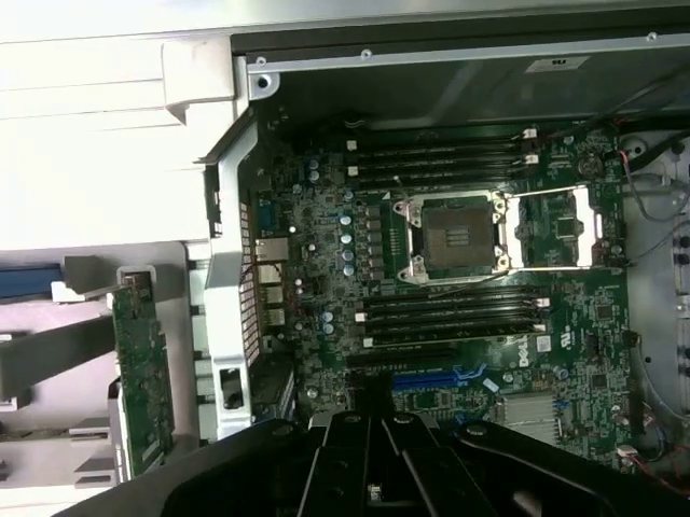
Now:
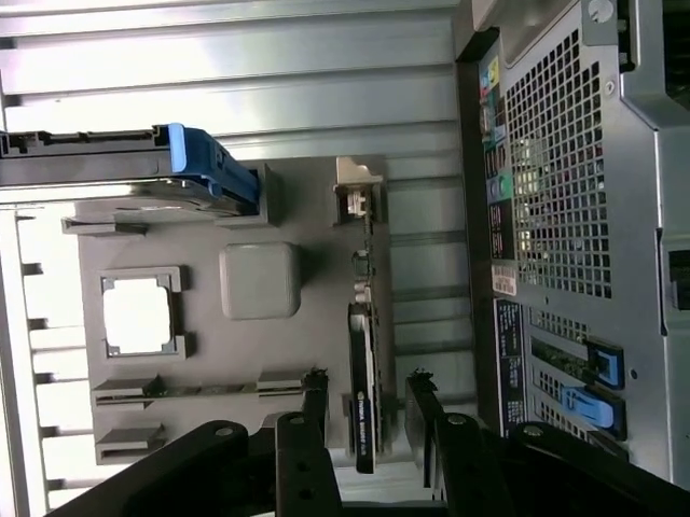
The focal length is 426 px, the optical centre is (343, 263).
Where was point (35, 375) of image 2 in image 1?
out of view
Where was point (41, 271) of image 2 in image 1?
out of view
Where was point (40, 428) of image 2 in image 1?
out of view
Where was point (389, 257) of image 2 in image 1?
[189, 324]
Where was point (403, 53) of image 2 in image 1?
hidden
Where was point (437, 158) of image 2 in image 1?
hidden
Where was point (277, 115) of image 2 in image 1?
[98, 208]
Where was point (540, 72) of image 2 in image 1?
hidden
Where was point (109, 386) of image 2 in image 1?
out of view
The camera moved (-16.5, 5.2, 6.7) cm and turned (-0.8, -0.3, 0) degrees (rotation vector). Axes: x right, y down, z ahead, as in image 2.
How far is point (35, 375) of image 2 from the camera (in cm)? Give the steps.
Same point in image 1: out of view, so can't triangulate
Depth ≈ 31.2 cm
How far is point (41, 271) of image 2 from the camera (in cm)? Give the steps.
Same point in image 1: out of view, so can't triangulate
Depth ≈ 30.8 cm
